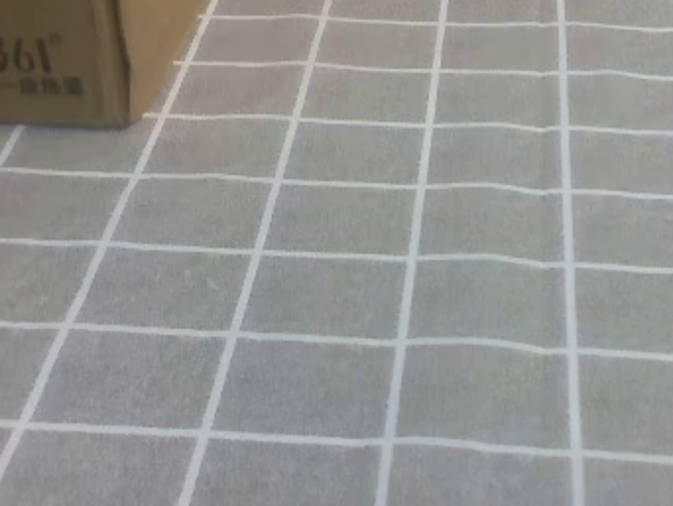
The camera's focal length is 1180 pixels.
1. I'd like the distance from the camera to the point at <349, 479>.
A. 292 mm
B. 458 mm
A
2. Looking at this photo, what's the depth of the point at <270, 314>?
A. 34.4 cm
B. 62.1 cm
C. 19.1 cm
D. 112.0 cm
A
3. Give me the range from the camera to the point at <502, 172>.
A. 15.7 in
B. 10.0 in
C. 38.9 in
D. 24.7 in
A
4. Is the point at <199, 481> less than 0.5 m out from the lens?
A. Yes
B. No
A
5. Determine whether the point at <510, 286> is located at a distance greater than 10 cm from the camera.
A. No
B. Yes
B
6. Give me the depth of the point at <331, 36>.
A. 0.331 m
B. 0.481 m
B
